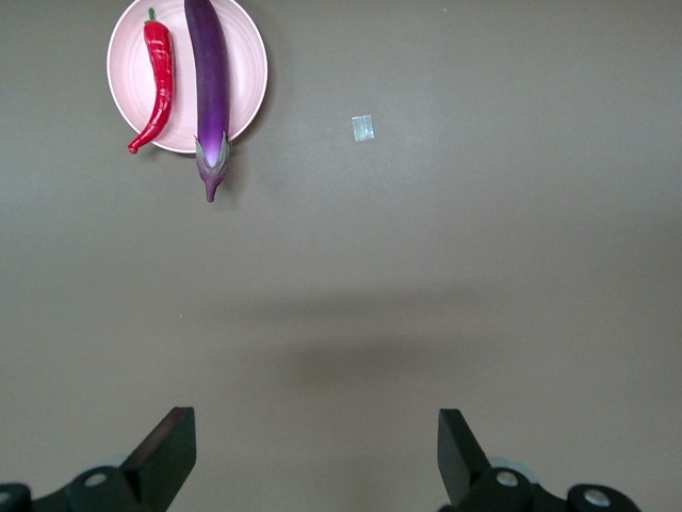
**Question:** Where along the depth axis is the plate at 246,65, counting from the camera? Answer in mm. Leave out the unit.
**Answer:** 513

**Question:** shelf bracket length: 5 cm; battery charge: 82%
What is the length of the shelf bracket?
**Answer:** The shelf bracket is 5 cm long.

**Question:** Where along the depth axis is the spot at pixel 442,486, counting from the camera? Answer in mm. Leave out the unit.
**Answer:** 583

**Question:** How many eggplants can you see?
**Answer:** I can see one eggplant.

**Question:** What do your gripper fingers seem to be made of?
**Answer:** They seem to be made of black plastic or metal.

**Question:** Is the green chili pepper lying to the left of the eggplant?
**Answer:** The chili pepper there is red, not green.

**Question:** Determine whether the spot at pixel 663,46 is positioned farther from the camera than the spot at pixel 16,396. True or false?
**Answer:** false

